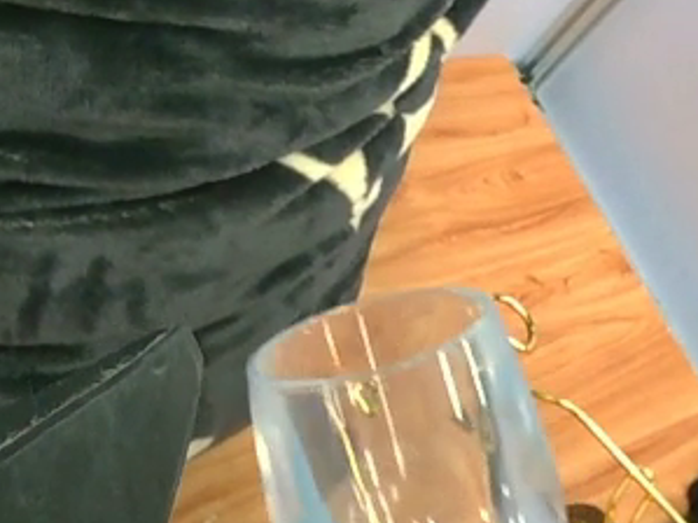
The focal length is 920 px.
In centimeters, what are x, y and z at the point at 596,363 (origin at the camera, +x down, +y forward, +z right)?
(9.5, 83.6, 23.1)

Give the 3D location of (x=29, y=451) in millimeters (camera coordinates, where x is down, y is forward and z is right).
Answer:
(20, 98, -33)

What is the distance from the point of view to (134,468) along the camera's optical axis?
127 mm

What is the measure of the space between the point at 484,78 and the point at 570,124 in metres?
0.133

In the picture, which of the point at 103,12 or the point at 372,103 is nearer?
the point at 103,12

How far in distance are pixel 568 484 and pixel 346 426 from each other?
601mm

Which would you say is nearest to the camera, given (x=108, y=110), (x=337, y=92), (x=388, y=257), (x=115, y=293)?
(x=108, y=110)

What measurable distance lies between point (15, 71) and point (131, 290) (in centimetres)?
11.1

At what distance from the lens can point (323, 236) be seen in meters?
0.422

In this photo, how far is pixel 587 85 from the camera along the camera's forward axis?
1.006m

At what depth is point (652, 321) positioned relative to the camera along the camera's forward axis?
90.0cm

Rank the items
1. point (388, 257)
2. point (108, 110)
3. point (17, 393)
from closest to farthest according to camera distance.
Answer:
point (108, 110) < point (17, 393) < point (388, 257)

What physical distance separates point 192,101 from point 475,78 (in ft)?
2.299

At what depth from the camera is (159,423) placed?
5.42 inches

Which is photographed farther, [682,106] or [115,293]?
[682,106]

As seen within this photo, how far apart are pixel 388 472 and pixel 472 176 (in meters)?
0.710

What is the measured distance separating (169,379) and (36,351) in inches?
11.06

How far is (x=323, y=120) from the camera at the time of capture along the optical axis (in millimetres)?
342

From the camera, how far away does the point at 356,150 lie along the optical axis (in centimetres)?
38.8

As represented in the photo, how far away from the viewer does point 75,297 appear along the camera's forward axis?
0.372 metres

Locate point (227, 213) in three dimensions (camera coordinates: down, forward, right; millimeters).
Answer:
(-19, 359, -46)

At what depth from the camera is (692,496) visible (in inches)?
31.48
